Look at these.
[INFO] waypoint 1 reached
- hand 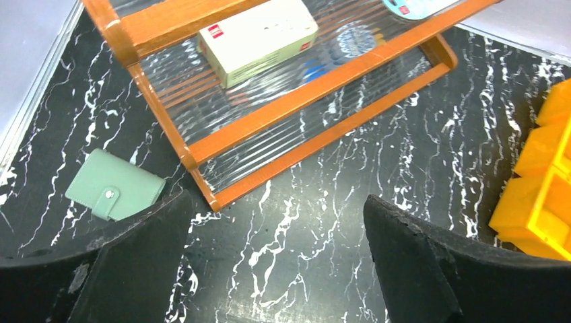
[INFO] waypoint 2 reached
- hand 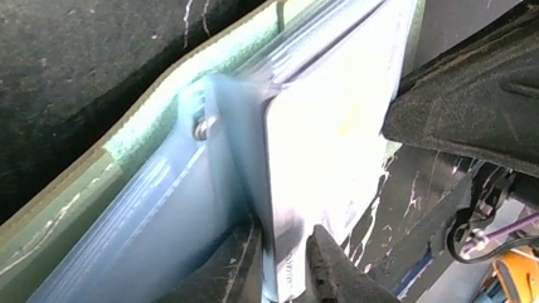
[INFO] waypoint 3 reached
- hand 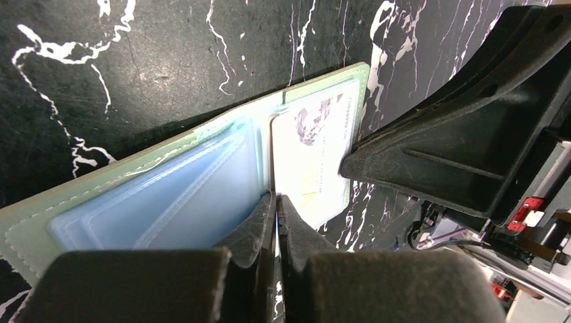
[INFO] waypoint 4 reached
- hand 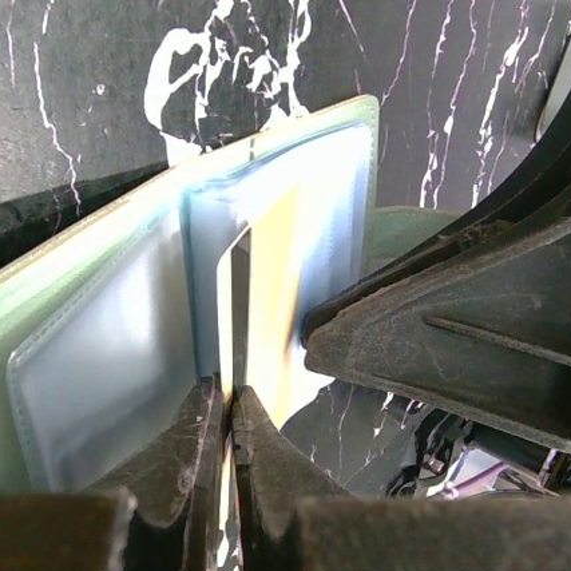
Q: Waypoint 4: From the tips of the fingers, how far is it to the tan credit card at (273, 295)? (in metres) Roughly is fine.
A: 0.03
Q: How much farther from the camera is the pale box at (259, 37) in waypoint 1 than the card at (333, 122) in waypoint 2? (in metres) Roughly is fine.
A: 0.15
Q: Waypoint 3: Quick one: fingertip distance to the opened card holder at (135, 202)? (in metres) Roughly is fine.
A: 0.07
